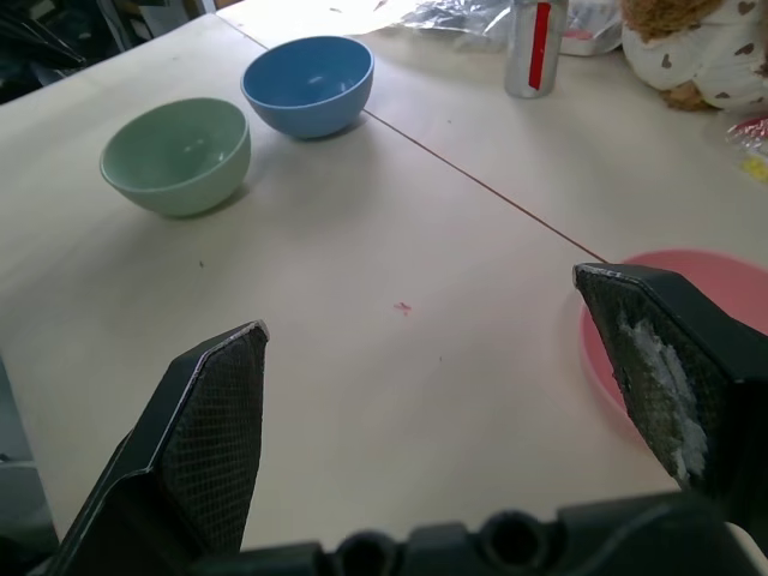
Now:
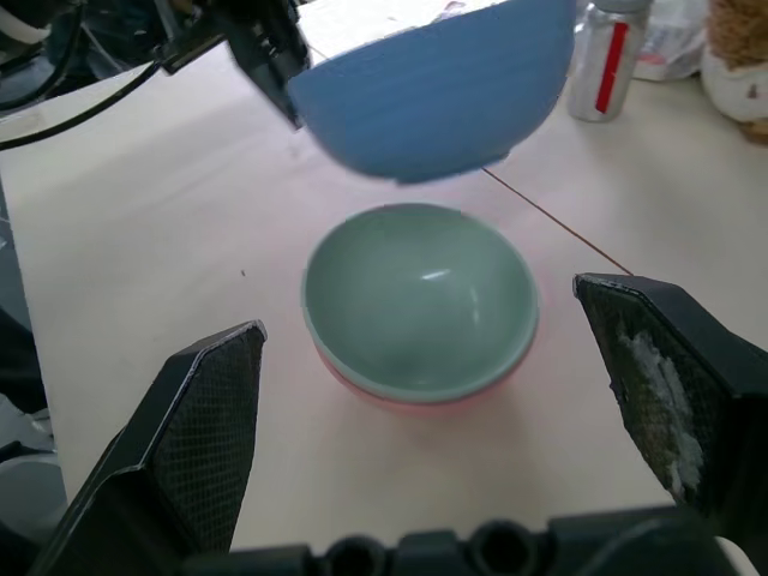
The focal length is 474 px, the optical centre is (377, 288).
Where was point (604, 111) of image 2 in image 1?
[537, 87]
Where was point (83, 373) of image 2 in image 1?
[51, 373]
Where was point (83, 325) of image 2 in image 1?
[47, 327]
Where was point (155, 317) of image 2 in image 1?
[118, 313]
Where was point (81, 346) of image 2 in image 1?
[46, 347]
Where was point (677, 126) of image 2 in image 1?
[606, 98]
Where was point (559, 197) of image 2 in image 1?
[499, 171]
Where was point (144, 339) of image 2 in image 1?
[109, 334]
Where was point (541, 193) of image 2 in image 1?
[482, 169]
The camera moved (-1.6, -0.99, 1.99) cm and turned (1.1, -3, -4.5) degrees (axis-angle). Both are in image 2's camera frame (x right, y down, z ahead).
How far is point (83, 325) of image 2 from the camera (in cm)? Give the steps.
Same point in image 1: (47, 327)
Lens distortion: small
Corrected for the turn = (47, 327) rotated by (-1.1, 3, 4.5) degrees = (80, 310)
Shift in y = 310 - 325 = -15 px
Pixels from centre = 310 - 288 = 22 px
Depth = (focal length * move down - pixels from centre * move ahead) / shift = (474 * (-0.99) - 22 * 1.99) / (-15) = (-469.26 - 43.78) / (-15) = -513.04 / (-15) = 34.2 cm
